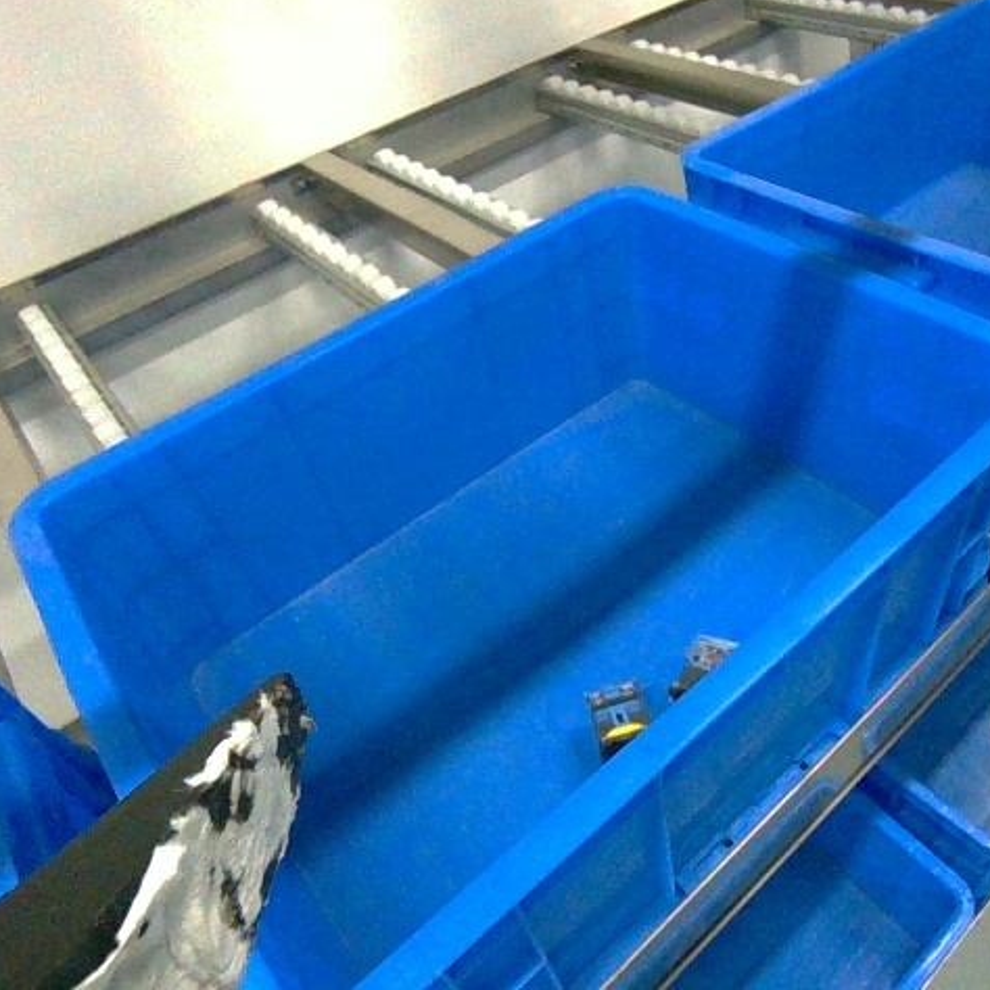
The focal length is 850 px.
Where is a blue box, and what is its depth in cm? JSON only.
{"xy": [523, 301], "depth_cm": 55.4}
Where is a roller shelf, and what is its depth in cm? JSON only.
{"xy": [318, 237], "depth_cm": 94.9}
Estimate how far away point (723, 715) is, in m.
0.295
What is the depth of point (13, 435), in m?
0.722
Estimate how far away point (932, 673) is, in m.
0.499
